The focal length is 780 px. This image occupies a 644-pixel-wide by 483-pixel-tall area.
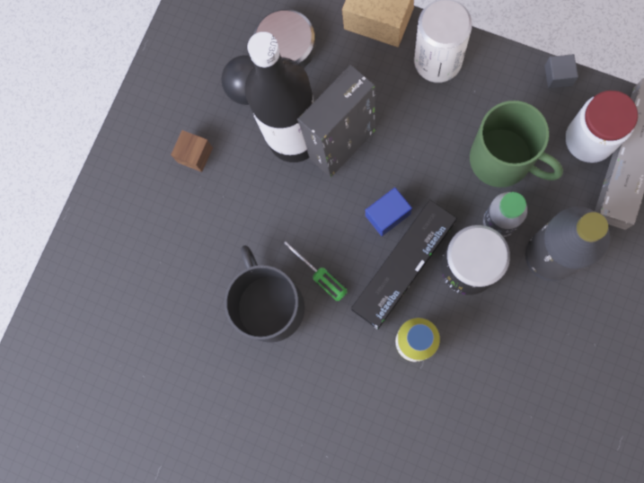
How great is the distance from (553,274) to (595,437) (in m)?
0.218

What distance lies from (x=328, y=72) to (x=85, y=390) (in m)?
0.548

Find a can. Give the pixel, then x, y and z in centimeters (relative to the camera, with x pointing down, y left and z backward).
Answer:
(442, 39), at (-25.0, -14.9, -96.3)

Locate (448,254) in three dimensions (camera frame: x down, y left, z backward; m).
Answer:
(0.016, -0.152, -0.932)

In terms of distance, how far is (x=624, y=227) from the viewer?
1.018 metres

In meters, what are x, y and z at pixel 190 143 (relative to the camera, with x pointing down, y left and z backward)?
(-0.133, 0.177, -1.052)

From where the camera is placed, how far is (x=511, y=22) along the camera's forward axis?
80.45 inches

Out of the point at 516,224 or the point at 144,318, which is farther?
the point at 144,318

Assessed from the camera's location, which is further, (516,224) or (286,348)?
(286,348)

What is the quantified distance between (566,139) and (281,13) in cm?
42.5

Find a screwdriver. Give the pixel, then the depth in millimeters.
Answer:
(325, 279), 1024 millimeters

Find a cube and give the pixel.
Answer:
(561, 71)

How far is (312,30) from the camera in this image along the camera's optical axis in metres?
1.072

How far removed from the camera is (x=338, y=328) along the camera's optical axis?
1.033 metres

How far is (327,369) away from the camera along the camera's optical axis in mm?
1025

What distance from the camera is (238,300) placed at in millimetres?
1033

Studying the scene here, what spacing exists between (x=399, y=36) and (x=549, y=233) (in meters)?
0.356

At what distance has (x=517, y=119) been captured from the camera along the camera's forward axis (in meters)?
1.009

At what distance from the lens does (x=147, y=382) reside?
3.410 ft
